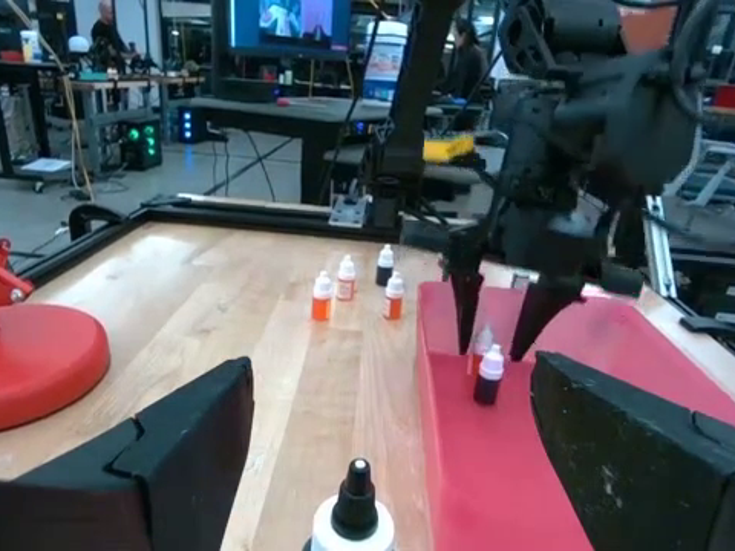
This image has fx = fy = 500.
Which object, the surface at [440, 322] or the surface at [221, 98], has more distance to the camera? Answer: the surface at [221, 98]
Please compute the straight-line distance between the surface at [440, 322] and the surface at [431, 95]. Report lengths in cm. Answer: 33.2 centimetres
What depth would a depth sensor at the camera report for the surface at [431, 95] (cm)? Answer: 64.7 centimetres
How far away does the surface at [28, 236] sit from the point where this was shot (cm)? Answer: 277.5 centimetres
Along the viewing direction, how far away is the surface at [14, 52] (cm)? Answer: 344.8 centimetres
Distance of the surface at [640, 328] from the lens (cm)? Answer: 41.7 centimetres
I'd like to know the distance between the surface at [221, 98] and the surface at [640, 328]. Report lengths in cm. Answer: 117.9 centimetres
